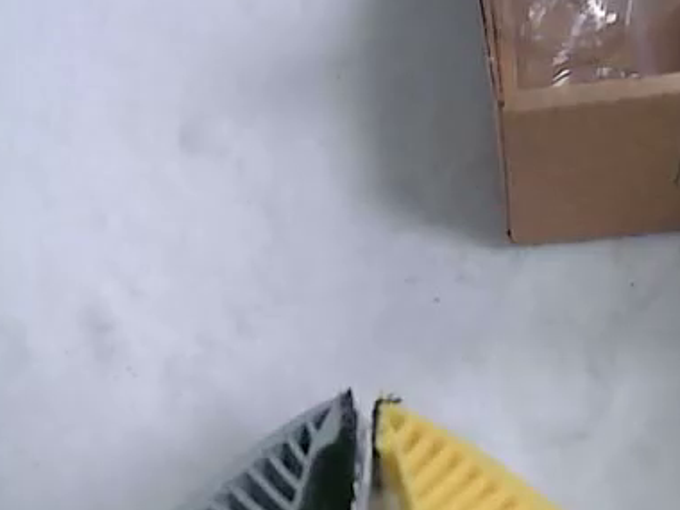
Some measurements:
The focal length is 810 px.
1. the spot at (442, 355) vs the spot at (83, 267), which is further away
spot at (83, 267)
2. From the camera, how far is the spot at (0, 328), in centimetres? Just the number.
21.0
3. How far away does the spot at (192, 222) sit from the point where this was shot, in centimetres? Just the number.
21.1
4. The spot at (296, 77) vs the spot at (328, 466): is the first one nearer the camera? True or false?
False.
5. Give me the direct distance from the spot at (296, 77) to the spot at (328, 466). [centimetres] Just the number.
13.1
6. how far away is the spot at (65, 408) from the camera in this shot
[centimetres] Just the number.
19.5
